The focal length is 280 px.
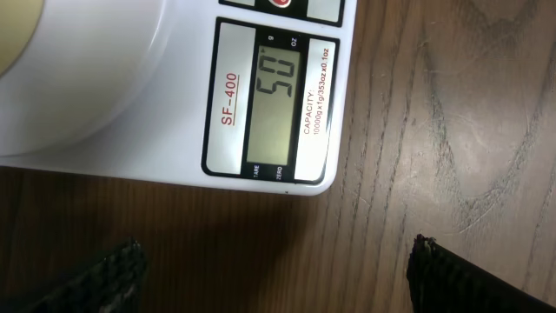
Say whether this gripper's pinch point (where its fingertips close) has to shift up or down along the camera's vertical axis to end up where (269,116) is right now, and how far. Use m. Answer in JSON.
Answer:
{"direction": "up", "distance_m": 0.052}

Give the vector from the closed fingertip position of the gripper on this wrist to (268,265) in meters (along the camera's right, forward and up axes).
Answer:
(-0.005, 0.055, -0.024)

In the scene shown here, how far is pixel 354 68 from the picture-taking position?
14.7cm

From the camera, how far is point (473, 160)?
15.4 centimetres

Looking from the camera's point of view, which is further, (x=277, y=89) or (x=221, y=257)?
(x=221, y=257)

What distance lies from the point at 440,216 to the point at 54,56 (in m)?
0.192

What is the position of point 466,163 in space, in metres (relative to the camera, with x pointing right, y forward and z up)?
(0.103, 0.153, -0.003)

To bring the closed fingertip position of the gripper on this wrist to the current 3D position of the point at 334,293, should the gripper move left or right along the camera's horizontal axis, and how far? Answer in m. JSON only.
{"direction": "right", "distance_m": 0.030}

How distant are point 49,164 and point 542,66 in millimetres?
248

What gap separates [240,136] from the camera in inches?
4.94

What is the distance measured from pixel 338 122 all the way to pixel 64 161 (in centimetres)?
12.0

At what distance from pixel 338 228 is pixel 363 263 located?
0.079ft

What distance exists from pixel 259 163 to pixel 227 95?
0.109 feet

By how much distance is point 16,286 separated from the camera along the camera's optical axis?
0.144m

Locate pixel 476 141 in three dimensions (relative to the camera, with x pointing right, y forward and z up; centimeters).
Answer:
(10.8, 15.3, 0.9)

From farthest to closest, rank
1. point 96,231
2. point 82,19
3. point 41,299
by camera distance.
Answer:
point 96,231 > point 82,19 > point 41,299

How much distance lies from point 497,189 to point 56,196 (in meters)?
0.236

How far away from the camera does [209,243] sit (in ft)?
0.486

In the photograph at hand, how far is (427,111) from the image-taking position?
0.151 meters

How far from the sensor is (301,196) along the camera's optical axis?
0.149 meters

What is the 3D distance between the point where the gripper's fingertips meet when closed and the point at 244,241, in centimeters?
5.8

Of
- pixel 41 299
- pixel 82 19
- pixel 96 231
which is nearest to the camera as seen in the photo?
pixel 41 299

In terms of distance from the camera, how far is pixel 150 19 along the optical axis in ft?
0.350

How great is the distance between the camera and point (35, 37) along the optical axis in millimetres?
100

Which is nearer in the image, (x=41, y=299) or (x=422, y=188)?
(x=41, y=299)

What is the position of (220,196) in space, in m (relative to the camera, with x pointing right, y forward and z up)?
(-0.031, 0.147, -0.021)
